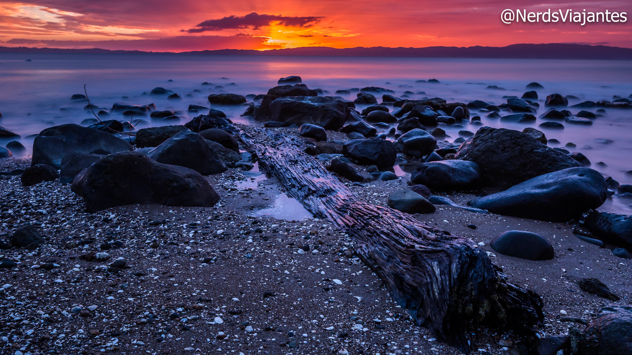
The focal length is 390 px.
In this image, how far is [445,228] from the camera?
4.30 metres

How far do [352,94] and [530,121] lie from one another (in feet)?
39.5

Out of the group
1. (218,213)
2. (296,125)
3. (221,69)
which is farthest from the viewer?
(221,69)

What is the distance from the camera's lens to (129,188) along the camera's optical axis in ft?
14.5

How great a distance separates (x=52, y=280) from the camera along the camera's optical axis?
290cm

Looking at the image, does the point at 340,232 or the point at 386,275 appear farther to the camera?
the point at 340,232

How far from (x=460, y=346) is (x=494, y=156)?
13.9 ft

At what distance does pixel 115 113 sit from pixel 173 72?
33050 millimetres

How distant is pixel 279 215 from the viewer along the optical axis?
15.4 feet

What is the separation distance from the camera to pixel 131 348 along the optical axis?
2287 millimetres

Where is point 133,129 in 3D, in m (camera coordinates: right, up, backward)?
(-5.28, 1.40, -11.27)

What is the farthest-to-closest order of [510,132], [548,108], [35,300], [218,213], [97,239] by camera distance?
1. [548,108]
2. [510,132]
3. [218,213]
4. [97,239]
5. [35,300]

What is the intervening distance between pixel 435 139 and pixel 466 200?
147 inches

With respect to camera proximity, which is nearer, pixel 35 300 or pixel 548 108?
pixel 35 300

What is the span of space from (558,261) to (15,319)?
170 inches

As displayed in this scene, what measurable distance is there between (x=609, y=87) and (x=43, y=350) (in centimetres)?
4081

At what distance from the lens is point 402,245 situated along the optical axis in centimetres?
316

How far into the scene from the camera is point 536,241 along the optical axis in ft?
12.1

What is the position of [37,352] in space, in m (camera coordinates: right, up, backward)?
(-1.58, -0.99, -2.21)

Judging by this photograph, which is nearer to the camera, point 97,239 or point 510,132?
point 97,239

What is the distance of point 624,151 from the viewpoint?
1021 cm

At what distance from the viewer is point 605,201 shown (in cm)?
584

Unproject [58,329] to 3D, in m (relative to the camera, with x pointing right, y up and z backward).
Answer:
(-1.59, -0.93, -2.40)
